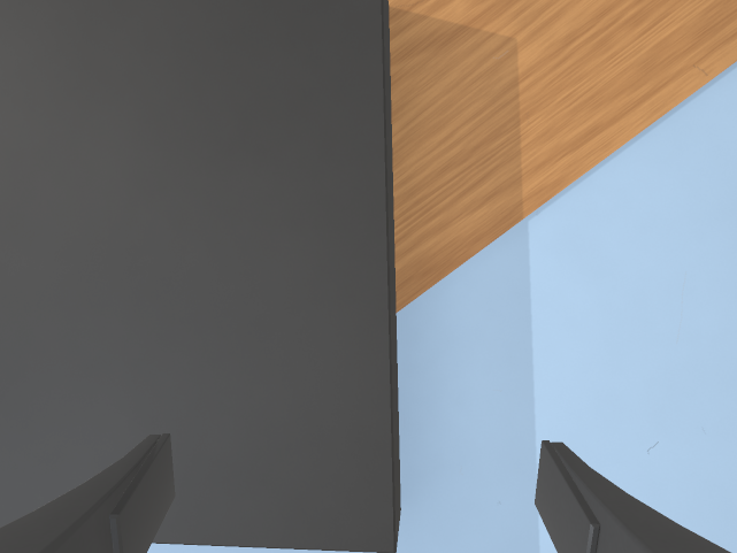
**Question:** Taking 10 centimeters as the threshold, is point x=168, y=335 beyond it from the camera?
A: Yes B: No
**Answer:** A

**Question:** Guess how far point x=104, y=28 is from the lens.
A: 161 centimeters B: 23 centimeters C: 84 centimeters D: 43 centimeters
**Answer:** B

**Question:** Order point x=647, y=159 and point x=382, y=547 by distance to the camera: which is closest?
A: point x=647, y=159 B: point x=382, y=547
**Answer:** B

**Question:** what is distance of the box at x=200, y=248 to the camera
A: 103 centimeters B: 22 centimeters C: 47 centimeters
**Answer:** B

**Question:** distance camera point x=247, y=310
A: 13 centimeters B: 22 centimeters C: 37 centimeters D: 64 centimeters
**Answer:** B

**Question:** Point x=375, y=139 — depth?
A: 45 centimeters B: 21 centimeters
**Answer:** B

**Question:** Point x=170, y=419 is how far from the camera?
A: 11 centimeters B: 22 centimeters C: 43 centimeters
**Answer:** B

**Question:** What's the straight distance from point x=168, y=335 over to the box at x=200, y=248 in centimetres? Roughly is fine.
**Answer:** 4 centimeters.

